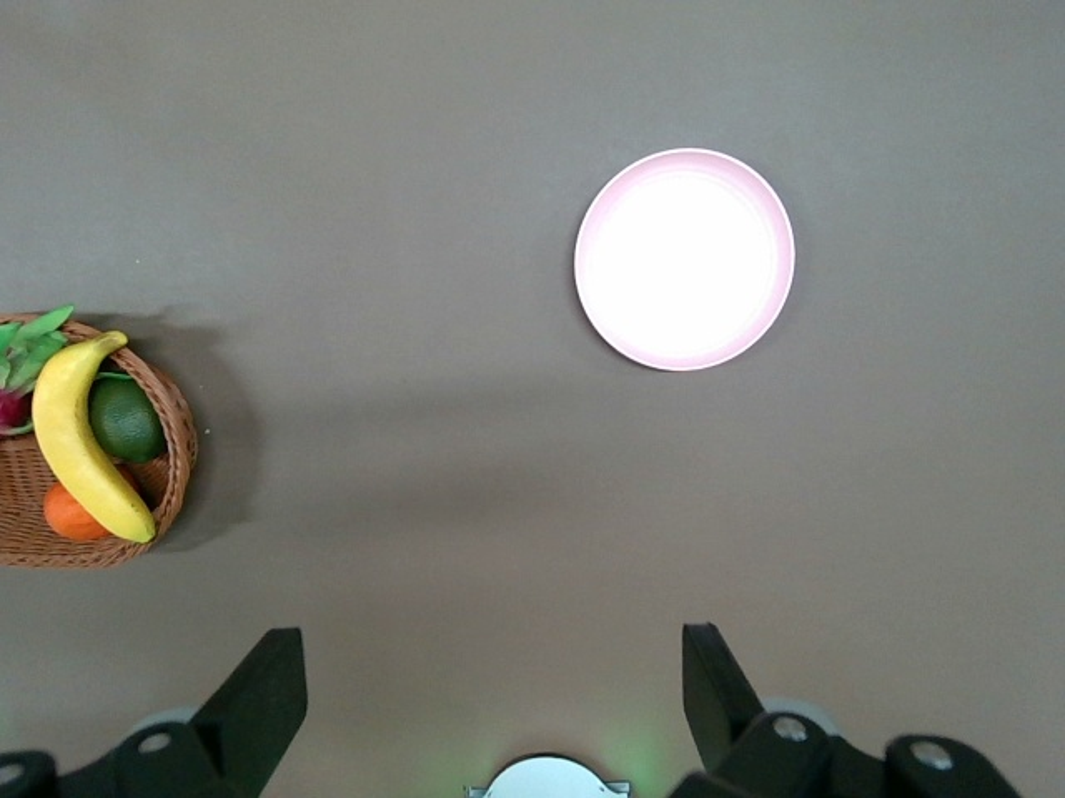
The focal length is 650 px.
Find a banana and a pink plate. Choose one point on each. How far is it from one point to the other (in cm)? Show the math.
Banana: pixel (82, 439), depth ≈ 56.0 cm
Pink plate: pixel (683, 256), depth ≈ 59.2 cm
Gap in the image plane ≈ 55.9 cm
Depth gap = 59.2 - 56.0 = 3.2 cm
Distance = √(gap in the image plane² + depth gap²) = √(55.9² + 3.2²) = 56.0 cm
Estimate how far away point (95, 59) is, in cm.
59.5
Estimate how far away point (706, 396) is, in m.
0.62
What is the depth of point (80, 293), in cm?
63.7
